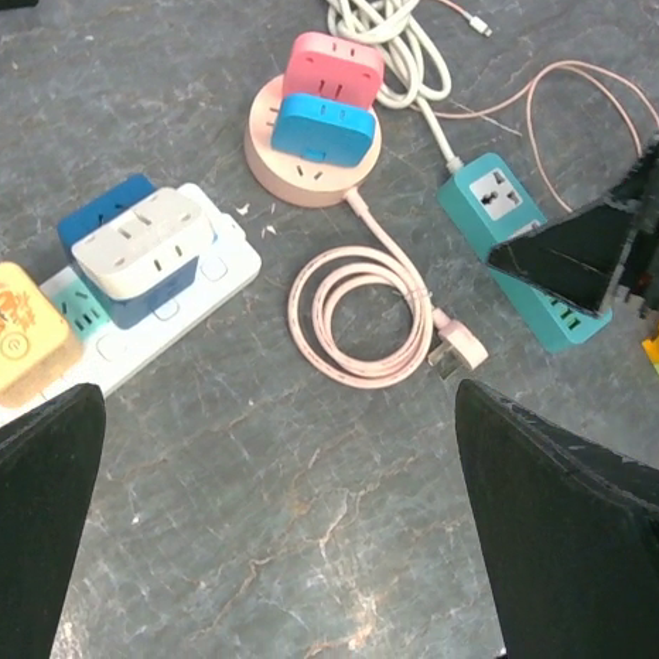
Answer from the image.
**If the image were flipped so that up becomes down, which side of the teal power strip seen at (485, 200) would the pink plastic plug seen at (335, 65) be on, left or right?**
Left

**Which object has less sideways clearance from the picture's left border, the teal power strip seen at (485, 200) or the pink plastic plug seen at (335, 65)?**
The pink plastic plug

